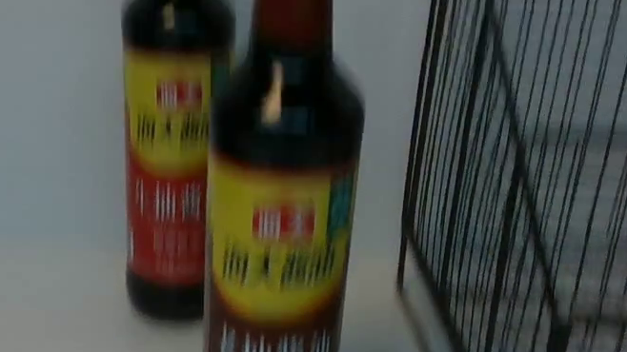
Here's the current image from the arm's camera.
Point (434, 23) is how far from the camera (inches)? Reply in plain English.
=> 21.7 in, roughly.
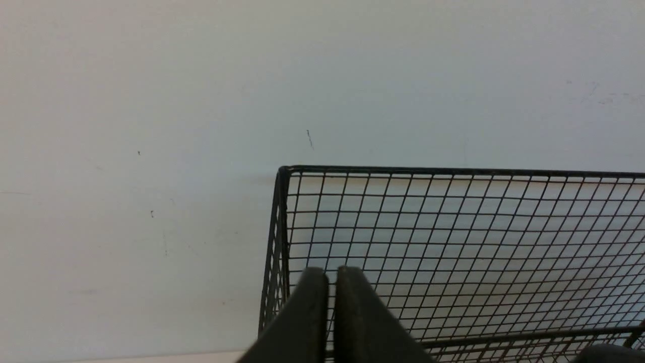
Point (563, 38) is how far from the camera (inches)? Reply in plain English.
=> 11.3 in, roughly.
